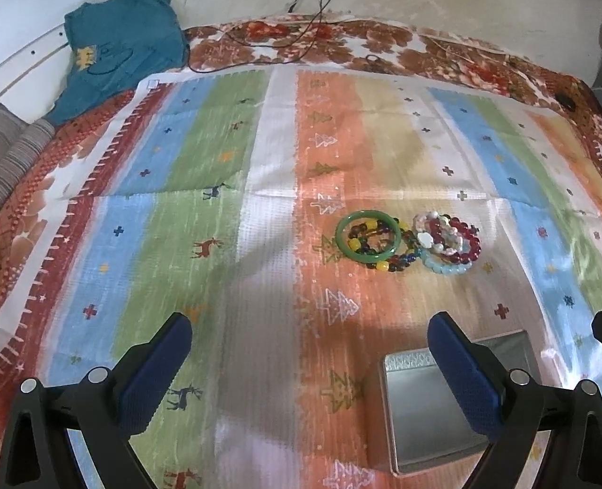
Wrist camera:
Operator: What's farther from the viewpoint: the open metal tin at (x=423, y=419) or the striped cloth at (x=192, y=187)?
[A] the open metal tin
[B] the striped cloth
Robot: [B]
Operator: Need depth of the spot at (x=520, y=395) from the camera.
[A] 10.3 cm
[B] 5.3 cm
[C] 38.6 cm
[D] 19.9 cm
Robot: [B]
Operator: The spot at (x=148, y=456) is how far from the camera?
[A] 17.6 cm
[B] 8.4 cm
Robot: [A]
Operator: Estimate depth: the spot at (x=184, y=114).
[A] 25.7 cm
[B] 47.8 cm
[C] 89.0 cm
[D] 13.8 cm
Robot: [B]
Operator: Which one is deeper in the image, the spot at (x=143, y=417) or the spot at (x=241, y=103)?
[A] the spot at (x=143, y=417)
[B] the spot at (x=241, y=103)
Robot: [B]
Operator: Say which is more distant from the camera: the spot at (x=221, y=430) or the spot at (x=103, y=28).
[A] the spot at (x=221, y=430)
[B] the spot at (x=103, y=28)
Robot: [B]
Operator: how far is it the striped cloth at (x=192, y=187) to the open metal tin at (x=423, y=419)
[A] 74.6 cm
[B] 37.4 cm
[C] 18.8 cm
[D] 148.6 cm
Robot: [B]
